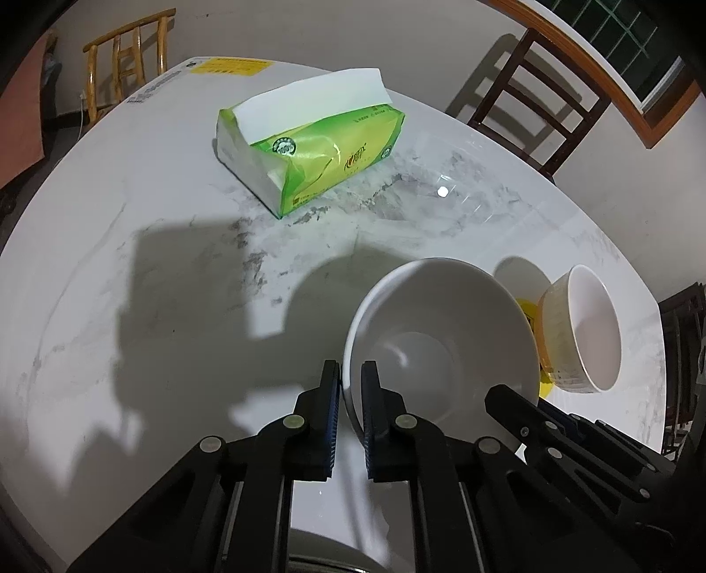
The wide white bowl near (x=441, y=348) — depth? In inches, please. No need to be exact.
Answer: 7 in.
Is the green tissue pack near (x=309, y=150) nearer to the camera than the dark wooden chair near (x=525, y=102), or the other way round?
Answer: The green tissue pack.
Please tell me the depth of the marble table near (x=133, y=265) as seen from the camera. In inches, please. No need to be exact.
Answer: 6 in.
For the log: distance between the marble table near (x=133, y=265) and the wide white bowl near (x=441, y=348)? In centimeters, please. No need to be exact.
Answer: 23 cm.
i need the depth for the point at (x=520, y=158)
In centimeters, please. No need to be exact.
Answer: 64 cm.
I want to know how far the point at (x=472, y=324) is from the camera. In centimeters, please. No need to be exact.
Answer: 16 cm.
